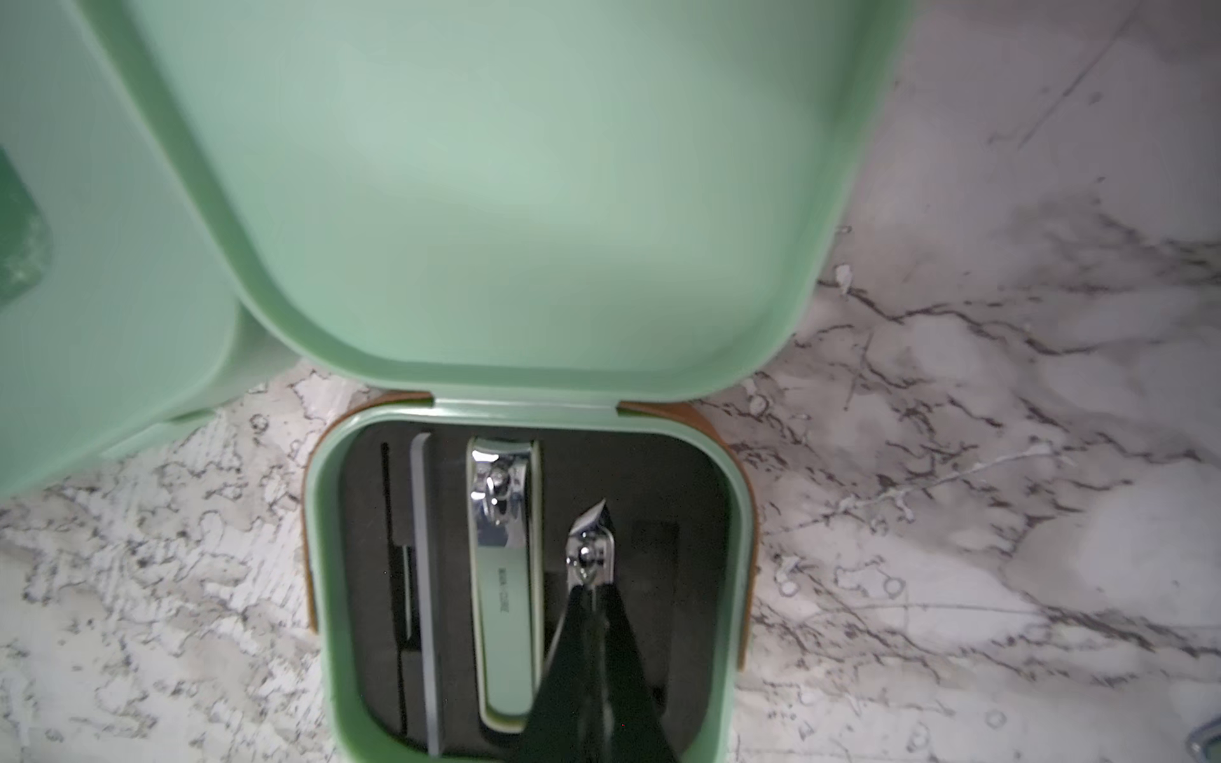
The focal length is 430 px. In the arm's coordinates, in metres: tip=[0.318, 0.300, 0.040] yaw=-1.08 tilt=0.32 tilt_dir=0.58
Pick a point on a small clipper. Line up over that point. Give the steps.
Small clipper: at (587, 542)
Going straight down, the gripper lands at: (600, 577)
Gap right in the image ≈ -0.003 m
Gap up in the image ≈ 0.009 m
Image right, in the arm's axes = (cos(yaw), sin(yaw)) = (cos(-1.08), sin(-1.08)) = (0.471, -0.882)
Image up, in the arm's axes = (-sin(yaw), cos(yaw)) = (0.882, 0.471)
Move = gap right * image right + gap up * image up = -0.003 * (0.471, -0.882) + 0.009 * (0.882, 0.471) = (0.007, 0.007) m
New position = tip + move = (0.318, 0.300) + (0.007, 0.007) = (0.325, 0.307) m
Length of the move = sqrt(0.007^2 + 0.007^2) = 0.010 m
Lined up already (within 0.02 m)? 0.010 < 0.02, so yes
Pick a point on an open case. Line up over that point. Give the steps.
Open case: at (324, 561)
Going straight down, the gripper lands at: (600, 577)
Gap right in the image ≈ -0.070 m
Gap up in the image ≈ 0.003 m
Image right, in the arm's axes = (cos(yaw), sin(yaw)) = (cos(-1.08), sin(-1.08)) = (0.471, -0.882)
Image up, in the arm's axes = (-sin(yaw), cos(yaw)) = (0.882, 0.471)
Move = gap right * image right + gap up * image up = -0.070 * (0.471, -0.882) + 0.003 * (0.882, 0.471) = (-0.030, 0.063) m
New position = tip + move = (0.318, 0.300) + (-0.030, 0.063) = (0.288, 0.363) m
Length of the move = sqrt((-0.030)^2 + 0.063^2) = 0.070 m
Lined up already (within 0.02 m)? 0.070 >= 0.02, so no
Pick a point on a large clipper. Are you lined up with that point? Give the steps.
Large clipper: at (506, 582)
Going straight down, the gripper lands at: (600, 577)
Gap right in the image ≈ -0.024 m
Gap up in the image ≈ -0.003 m
Image right, in the arm's axes = (cos(yaw), sin(yaw)) = (cos(-1.08), sin(-1.08)) = (0.471, -0.882)
Image up, in the arm's axes = (-sin(yaw), cos(yaw)) = (0.882, 0.471)
Move = gap right * image right + gap up * image up = -0.024 * (0.471, -0.882) + (-0.003) * (0.882, 0.471) = (-0.014, 0.020) m
New position = tip + move = (0.318, 0.300) + (-0.014, 0.020) = (0.304, 0.320) m
Length of the move = sqrt((-0.014)^2 + 0.020^2) = 0.024 m
Lined up (within 0.02 m)? 0.024 >= 0.02, so no
